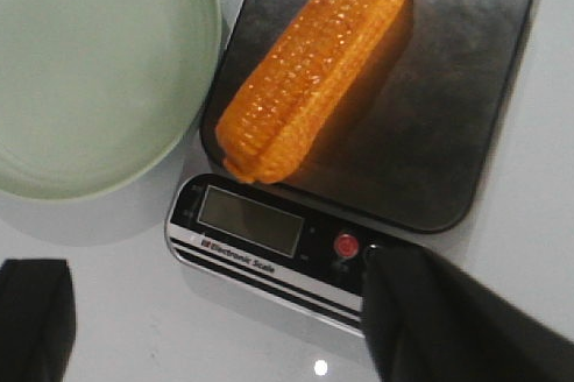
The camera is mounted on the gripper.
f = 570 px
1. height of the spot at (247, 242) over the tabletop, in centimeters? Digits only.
2.3
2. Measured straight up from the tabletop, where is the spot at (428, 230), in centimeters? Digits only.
3.6
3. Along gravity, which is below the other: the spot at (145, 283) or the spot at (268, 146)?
spot at (145, 283)
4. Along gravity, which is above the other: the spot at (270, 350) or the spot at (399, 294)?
spot at (399, 294)
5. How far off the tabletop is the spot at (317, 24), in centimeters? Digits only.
7.5
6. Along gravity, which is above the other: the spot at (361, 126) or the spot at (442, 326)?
spot at (442, 326)
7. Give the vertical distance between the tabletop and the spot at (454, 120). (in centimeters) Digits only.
3.8
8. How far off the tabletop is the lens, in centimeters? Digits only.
32.4
